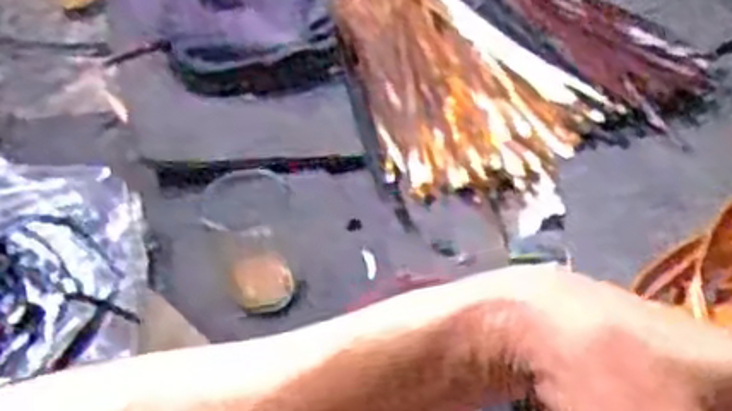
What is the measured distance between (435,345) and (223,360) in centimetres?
7.7

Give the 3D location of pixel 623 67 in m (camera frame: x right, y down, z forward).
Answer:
(0.240, -0.128, 0.997)

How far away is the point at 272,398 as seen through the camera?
38.4 centimetres

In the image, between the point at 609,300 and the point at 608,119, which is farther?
the point at 608,119

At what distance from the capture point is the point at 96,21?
4.013 feet

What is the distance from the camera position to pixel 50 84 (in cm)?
112.4

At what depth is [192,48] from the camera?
1120 millimetres

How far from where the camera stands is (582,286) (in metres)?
0.370

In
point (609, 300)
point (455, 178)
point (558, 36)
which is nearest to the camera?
point (609, 300)

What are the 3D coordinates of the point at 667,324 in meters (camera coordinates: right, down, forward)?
(0.101, 0.040, 0.358)

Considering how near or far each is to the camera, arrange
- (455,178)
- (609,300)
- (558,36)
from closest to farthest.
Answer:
(609,300) → (455,178) → (558,36)

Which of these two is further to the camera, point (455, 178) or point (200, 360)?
point (455, 178)

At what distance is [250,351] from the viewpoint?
0.395 m

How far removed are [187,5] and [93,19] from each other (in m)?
0.122

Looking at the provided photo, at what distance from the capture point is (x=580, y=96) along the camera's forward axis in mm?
970

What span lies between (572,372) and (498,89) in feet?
2.302

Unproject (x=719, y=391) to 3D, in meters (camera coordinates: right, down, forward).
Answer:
(0.115, 0.060, 0.348)

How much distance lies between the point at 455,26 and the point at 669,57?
245mm

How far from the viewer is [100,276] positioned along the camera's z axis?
2.677ft

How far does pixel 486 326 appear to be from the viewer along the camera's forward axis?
37.0 cm

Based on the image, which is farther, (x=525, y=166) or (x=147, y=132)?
(x=147, y=132)

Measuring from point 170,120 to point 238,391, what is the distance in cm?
73.2
